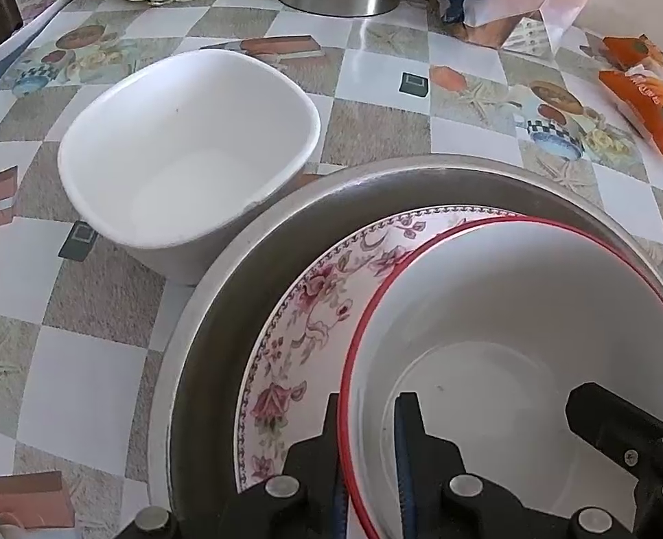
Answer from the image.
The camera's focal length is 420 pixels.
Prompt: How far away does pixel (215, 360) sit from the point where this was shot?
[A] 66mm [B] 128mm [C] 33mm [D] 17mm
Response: [B]

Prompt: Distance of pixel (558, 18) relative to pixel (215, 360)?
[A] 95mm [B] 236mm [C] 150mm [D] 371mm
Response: [D]

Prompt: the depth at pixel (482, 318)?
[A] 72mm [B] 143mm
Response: [B]

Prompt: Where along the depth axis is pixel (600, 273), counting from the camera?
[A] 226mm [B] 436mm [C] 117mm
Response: [C]

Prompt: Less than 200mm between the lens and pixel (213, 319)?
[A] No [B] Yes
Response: [B]

